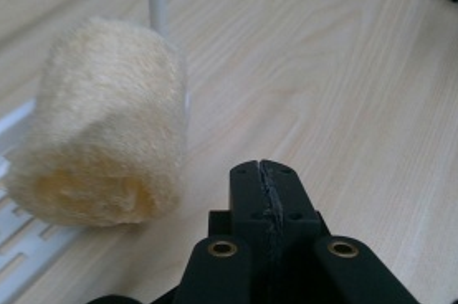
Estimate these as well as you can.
> If each half of the frame held a separate inventory, which half's inventory, left or right, would be missing the sponge?
A: left B: right
B
> A person stands in front of the camera, facing it. Which of their hands, right or left, is farther from the sponge?
A: right B: left
B
